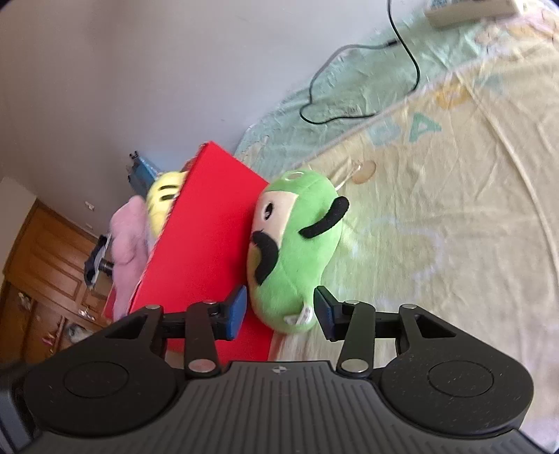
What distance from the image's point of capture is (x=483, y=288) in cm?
11.1

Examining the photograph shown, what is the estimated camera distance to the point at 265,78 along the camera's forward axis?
0.571 m

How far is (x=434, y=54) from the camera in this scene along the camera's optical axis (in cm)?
23.5

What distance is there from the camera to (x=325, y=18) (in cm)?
40.6

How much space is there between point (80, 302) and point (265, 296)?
2.754 meters

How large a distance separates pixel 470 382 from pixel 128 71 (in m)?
0.894

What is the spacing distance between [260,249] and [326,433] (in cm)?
14.0

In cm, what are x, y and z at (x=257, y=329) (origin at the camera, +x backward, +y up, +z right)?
(-21.7, -9.2, -2.0)

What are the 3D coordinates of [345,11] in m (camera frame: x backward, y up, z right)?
(-0.379, 0.433, 0.129)

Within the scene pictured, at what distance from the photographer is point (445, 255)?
5.55 inches

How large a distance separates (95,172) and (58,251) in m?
1.585

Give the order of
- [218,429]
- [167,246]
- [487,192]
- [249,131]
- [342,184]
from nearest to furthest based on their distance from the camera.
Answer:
[218,429]
[487,192]
[167,246]
[342,184]
[249,131]

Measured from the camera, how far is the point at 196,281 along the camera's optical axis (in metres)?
0.194

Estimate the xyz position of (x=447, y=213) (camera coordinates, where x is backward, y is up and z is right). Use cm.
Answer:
(-15.3, 0.9, 11.5)

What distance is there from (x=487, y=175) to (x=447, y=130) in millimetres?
66

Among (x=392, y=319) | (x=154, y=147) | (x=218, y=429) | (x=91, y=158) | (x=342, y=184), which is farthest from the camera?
(x=91, y=158)

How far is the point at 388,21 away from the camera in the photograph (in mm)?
370

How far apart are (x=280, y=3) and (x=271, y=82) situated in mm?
215

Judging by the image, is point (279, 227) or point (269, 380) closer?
point (269, 380)

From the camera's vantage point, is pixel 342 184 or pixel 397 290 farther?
pixel 342 184

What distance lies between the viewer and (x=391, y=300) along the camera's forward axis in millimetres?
157

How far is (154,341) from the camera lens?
2.59 inches

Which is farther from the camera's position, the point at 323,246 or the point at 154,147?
the point at 154,147
